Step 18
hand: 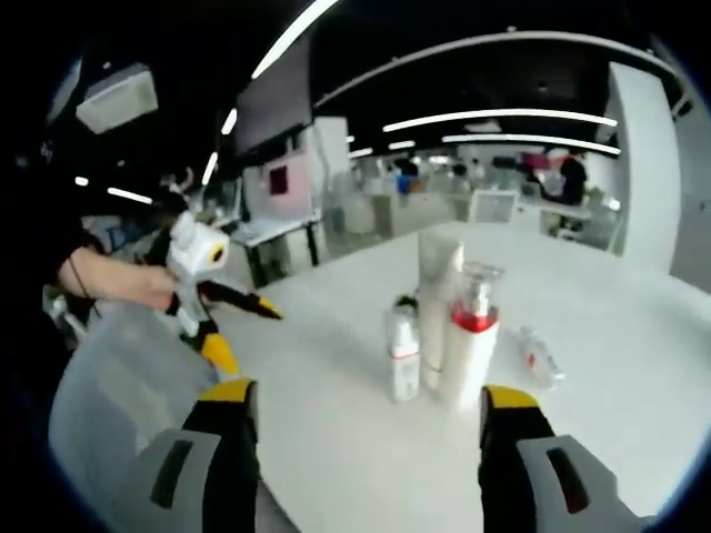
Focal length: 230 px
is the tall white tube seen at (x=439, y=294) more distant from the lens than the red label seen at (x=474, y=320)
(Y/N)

Y

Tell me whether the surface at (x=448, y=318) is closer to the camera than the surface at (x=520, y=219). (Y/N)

Y

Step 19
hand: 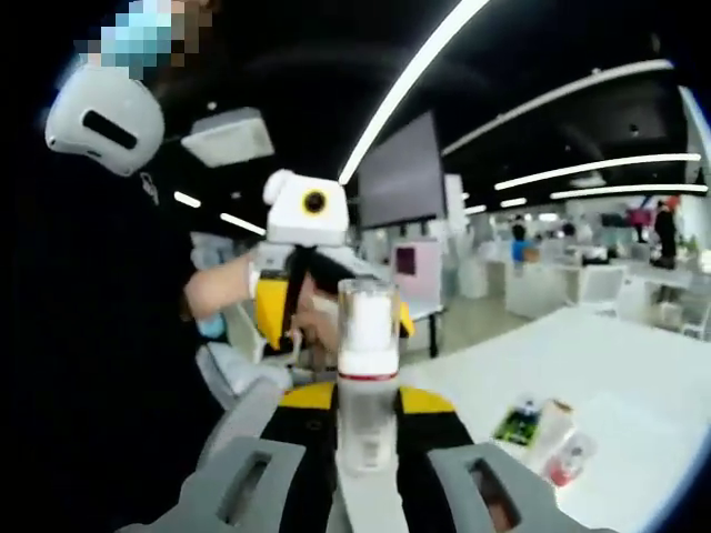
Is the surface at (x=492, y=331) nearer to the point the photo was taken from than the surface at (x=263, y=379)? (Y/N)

N

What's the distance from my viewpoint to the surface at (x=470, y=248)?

roughly 393.6cm

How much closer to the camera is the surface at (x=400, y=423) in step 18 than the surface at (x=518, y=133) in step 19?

242.9cm

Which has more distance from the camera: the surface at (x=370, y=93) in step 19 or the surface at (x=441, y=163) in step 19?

the surface at (x=370, y=93) in step 19

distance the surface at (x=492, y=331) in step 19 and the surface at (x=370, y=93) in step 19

roughly 300.0cm

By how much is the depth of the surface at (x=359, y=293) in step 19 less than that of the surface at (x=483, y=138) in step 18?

381.8cm

